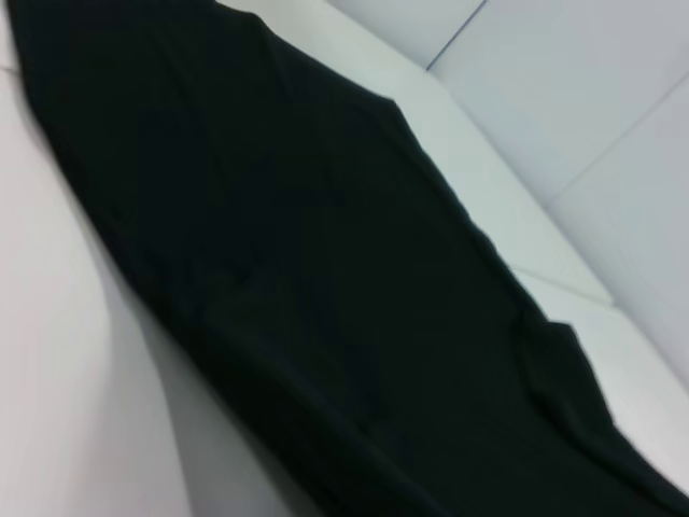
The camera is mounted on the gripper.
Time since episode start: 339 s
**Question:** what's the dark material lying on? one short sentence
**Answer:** It's lying on a white surface.

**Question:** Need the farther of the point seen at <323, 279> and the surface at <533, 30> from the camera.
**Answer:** surface at <533, 30>

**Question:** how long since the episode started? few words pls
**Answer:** 339 seconds

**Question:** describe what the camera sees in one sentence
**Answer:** A close-up, slightly blurry view of black cloth lying across pale, smooth surfaces with a few thin seams.

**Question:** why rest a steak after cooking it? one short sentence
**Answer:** Resting lets the juices settle so less runs out when you cut it.

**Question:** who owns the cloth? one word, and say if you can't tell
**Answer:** Unknown

